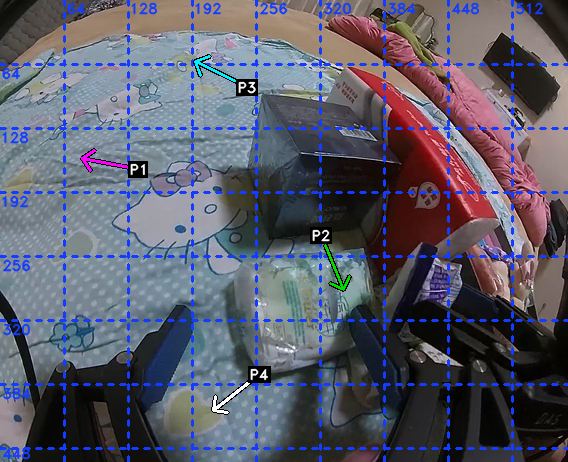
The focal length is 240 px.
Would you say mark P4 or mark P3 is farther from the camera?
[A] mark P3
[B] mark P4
A
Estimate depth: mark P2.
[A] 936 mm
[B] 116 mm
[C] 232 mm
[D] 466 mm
B
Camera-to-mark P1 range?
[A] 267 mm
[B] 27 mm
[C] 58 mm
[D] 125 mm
D
